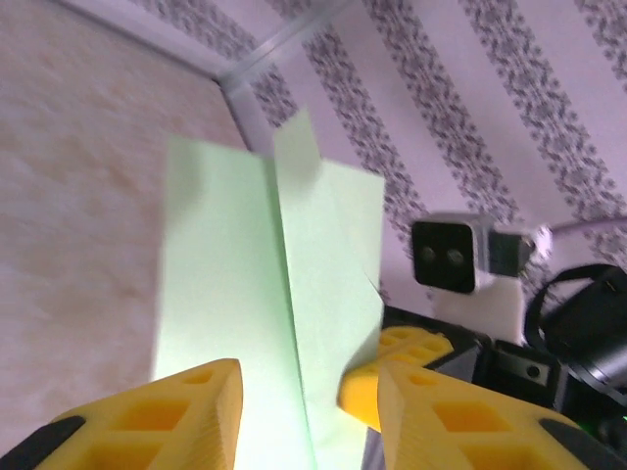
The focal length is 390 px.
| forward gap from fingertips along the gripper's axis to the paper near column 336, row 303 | 5.9 cm. |
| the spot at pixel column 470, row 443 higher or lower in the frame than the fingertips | Lower. |
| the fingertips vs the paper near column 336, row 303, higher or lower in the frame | Lower. |
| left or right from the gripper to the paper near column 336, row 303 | Right. |
